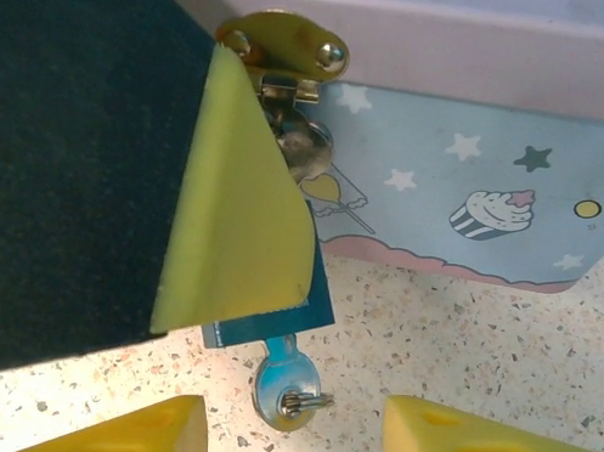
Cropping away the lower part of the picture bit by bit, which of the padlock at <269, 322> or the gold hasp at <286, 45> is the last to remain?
The gold hasp
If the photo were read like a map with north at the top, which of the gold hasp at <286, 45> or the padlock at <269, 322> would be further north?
The gold hasp
